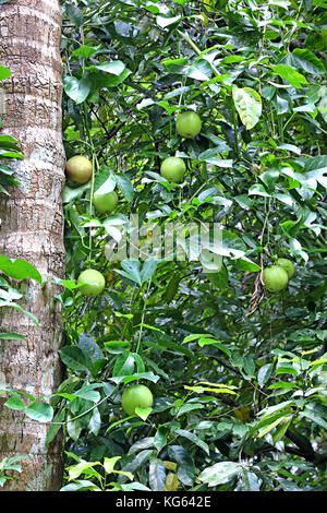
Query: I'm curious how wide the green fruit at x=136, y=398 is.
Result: 6 centimetres
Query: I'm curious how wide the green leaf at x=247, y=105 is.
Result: 5 centimetres
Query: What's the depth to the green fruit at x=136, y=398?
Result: 182 centimetres
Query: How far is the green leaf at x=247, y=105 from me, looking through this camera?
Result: 197 centimetres
